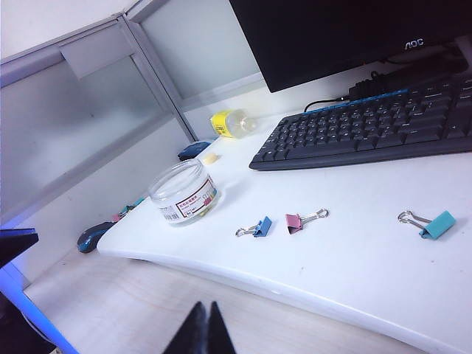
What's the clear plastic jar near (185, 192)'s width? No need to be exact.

93 mm

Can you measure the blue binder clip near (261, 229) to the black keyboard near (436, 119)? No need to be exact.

237 mm

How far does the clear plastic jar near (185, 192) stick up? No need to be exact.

62 mm

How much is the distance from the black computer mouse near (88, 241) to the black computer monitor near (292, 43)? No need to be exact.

594 mm

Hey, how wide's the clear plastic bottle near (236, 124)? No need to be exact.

59 mm

